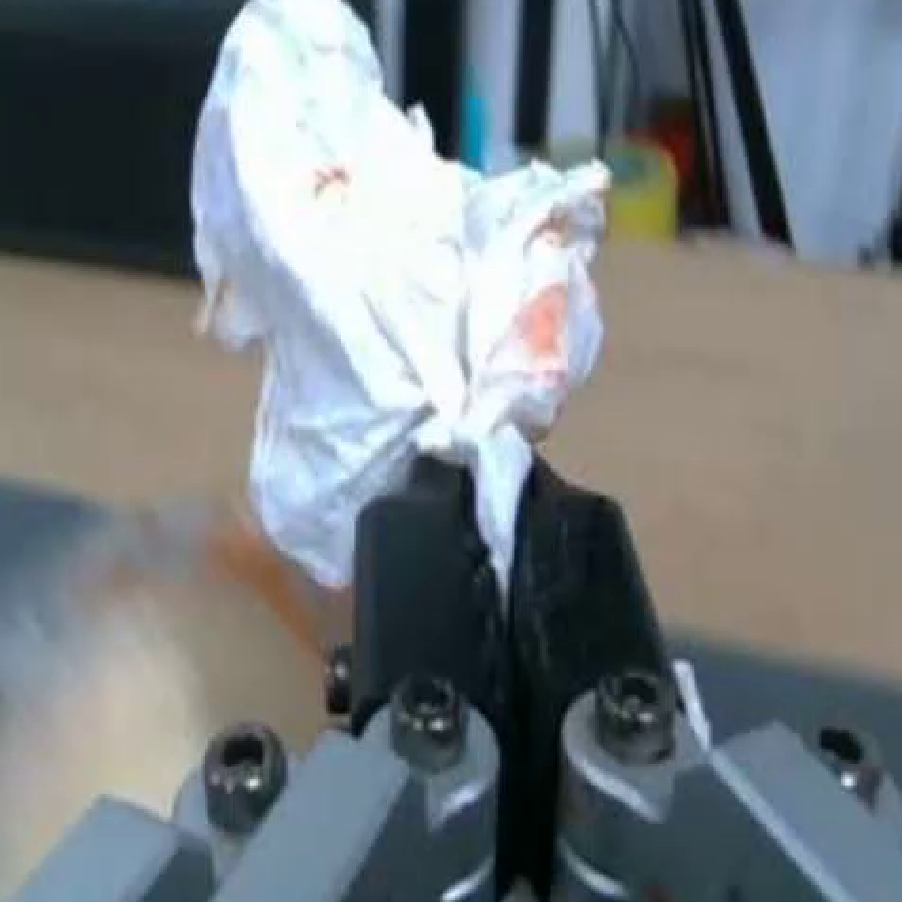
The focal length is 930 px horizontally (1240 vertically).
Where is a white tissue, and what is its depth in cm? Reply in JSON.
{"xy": [415, 292], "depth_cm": 12.8}
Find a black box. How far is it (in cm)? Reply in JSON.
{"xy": [61, 65], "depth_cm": 41.5}
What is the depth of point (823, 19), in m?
2.348
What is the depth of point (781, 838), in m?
0.071
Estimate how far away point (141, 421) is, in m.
0.358
